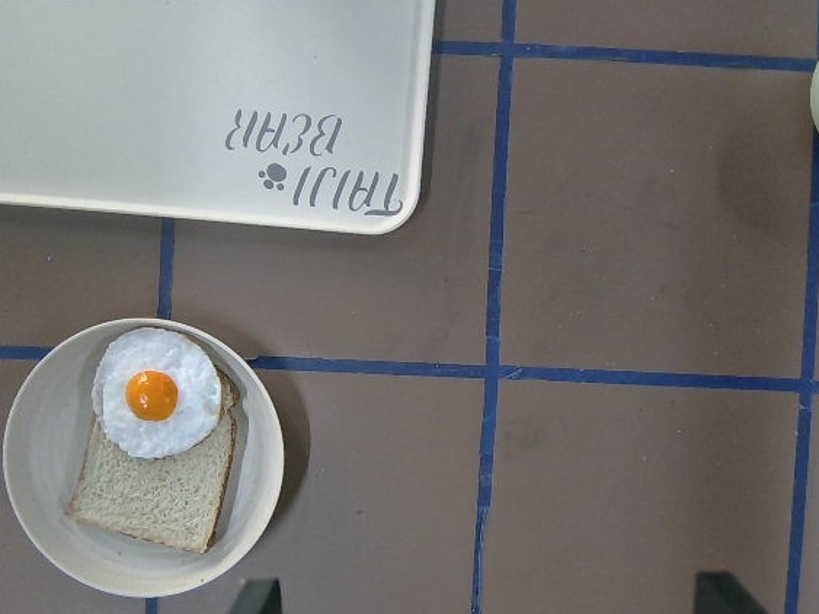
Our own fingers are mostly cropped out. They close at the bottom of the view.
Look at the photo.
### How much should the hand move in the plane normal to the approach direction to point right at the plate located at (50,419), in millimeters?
Left by 292 mm; down by 32 mm

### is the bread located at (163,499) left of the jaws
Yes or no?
Yes

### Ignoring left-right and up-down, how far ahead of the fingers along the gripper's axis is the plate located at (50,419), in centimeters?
32.9 cm

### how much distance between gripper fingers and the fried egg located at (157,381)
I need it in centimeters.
37.4 cm

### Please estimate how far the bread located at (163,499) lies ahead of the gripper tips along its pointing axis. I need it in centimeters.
31.9 cm

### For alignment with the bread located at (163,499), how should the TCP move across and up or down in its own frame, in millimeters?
Left by 208 mm; down by 89 mm

